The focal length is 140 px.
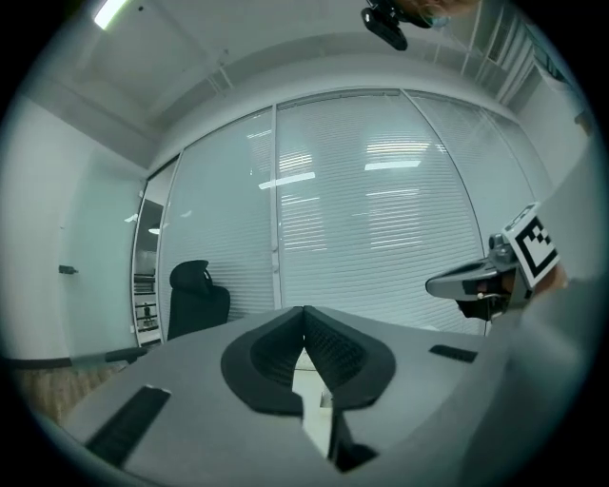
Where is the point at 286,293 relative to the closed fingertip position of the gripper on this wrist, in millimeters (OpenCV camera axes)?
(-89, 188, 532)

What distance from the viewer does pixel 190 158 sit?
1.069 m

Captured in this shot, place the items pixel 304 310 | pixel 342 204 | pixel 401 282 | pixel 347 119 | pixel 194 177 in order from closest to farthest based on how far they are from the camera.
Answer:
pixel 304 310 → pixel 401 282 → pixel 342 204 → pixel 347 119 → pixel 194 177

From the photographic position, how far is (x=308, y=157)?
0.771m

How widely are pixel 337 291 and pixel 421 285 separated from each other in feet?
1.274

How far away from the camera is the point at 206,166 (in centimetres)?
96.6

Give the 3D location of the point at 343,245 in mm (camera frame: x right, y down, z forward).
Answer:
(179, 20, 635)

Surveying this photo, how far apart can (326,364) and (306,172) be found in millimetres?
819

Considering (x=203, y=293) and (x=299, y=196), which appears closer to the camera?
(x=203, y=293)

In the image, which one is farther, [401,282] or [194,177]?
[194,177]

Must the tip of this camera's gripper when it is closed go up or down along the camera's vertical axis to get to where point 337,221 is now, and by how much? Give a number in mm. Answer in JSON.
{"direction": "up", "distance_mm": 150}

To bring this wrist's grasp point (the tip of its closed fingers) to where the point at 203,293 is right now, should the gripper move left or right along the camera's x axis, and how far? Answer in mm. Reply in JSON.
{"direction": "left", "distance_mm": 471}

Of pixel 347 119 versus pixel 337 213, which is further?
pixel 347 119

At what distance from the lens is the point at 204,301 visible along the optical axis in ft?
1.847

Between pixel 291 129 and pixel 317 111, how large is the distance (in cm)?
26.5

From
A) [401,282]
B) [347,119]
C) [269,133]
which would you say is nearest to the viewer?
[401,282]

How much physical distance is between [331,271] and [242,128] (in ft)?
4.326

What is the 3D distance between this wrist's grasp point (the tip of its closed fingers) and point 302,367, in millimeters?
397

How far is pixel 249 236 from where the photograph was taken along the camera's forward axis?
742mm

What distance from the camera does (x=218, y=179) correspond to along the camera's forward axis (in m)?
0.893

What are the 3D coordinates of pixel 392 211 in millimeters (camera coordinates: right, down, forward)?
(423, -144, 618)

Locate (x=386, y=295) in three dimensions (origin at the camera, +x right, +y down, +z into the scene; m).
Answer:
(0.359, 0.235, 0.554)

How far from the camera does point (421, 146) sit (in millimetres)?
648

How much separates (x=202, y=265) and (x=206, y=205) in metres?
0.487

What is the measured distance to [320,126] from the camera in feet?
2.659

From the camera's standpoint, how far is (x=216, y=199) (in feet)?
2.805

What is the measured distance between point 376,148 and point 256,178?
0.738m
